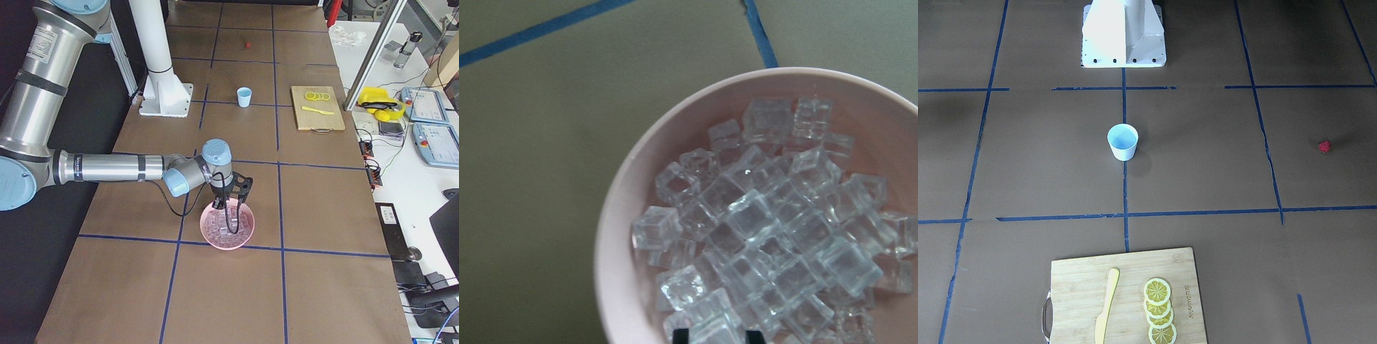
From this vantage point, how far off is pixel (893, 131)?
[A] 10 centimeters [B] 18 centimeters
[B] 18 centimeters
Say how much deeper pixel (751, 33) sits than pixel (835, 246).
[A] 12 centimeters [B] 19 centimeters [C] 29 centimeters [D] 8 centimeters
[D] 8 centimeters
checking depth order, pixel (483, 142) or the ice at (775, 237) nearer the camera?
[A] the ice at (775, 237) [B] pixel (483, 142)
[A] the ice at (775, 237)
